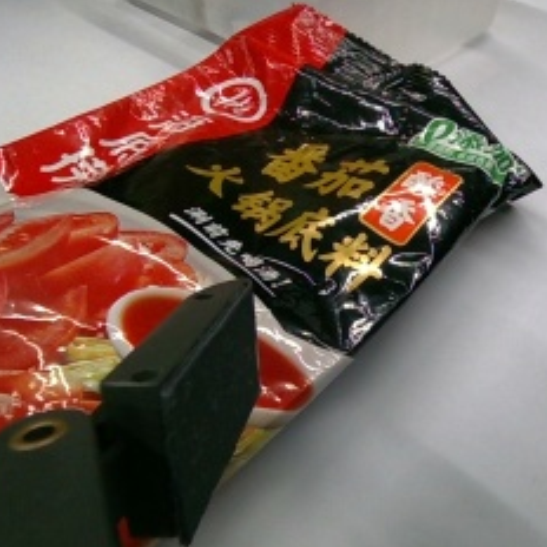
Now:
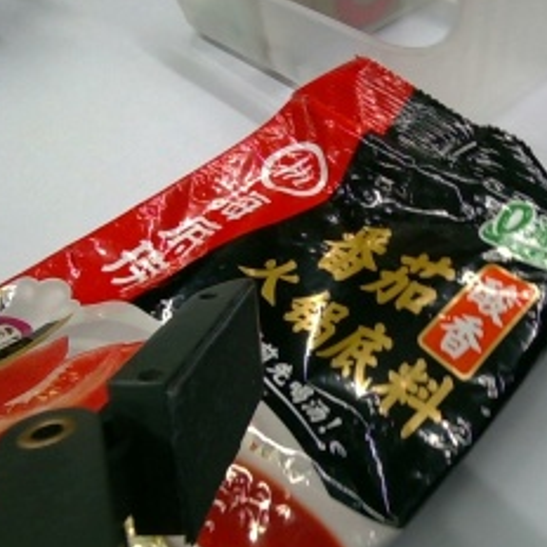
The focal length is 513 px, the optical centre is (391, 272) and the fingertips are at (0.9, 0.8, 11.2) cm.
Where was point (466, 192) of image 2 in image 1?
[397, 113]
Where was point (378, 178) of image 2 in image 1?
[316, 101]
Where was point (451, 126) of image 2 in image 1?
[381, 64]
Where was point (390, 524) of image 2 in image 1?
[343, 352]
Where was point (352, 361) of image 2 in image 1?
[299, 237]
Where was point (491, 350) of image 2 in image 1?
[423, 222]
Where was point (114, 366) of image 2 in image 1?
[66, 231]
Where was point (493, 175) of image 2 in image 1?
[420, 102]
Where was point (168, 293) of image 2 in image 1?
[112, 184]
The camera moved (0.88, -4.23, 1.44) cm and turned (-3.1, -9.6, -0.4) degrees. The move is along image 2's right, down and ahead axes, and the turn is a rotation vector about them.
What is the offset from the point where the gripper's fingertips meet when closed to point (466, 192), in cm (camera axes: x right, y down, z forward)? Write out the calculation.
Match in image 1: (397, 113)
Lens distortion: small
With the camera's turn undone = (397, 113) rotated by (3.1, 9.6, 0.4) degrees = (486, 79)
Disparity in y = 79 - 192 = -113 px
Pixels from centre = 79 - 272 = -193 px
Depth = (focal length * move down - pixels from centre * move ahead) / disparity = (513 * (-4.23) - (-193) * 1.44) / (-113) = (-2169.99 - (-277.92)) / (-113) = -1892.07 / (-113) = 16.7 cm
Right of the camera = (x - centre x) * depth / focal length = (466 - 391) * 16.7 / 513 = 2.4 cm
Down from the camera = (y - centre y) * depth / focal length = (192 - 272) * 16.7 / 513 = -2.6 cm
Offset = (right, down, depth) - fingertips = (2.4, -2.6, 16.7) - (0.9, 0.8, 11.2) = (1.5, -3.4, 5.5) cm
Between the fingers? no
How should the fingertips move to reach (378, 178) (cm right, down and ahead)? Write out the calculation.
Match in image 1: (316, 101)
Lens distortion: small
With the camera's turn undone = (316, 101) rotated by (3.1, 9.6, 0.4) degrees = (403, 71)
Disparity in y = 71 - 178 = -107 px
Pixels from centre = 71 - 272 = -201 px
Depth = (focal length * move down - pixels from centre * move ahead) / disparity = (513 * (-4.23) - (-201) * 1.44) / (-107) = (-2169.99 - (-289.44)) / (-107) = -1880.55 / (-107) = 17.6 cm
Right of the camera = (x - centre x) * depth / focal length = (378 - 391) * 17.6 / 513 = -0.4 cm
Down from the camera = (y - centre y) * depth / focal length = (178 - 272) * 17.6 / 513 = -3.2 cm
Offset = (right, down, depth) - fingertips = (-0.4, -3.2, 17.6) - (0.9, 0.8, 11.2) = (-1.3, -4.0, 6.4) cm
Between the fingers? no
